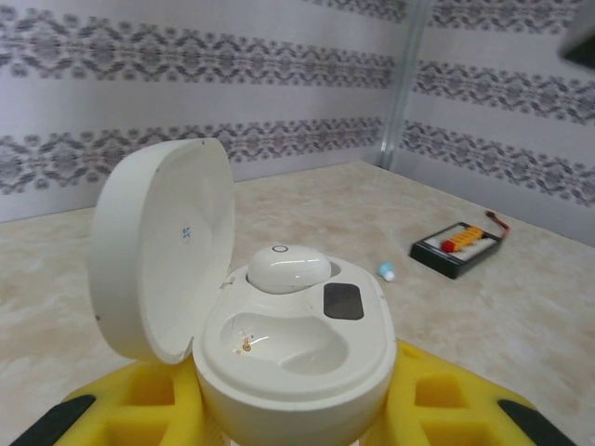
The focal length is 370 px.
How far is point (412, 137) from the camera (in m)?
0.87
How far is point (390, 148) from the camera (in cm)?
90.6
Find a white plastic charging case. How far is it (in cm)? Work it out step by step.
Location: (162, 231)
Edge pixels: (149, 359), (172, 141)
Apparent span = √((172 − 149)² + (359 − 141)²) = 219 px
Real span ≈ 3.9 cm
Depth = focal length × real span / apparent span = 370 × 3.9 / 219 = 6.6 cm
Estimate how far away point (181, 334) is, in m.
0.07
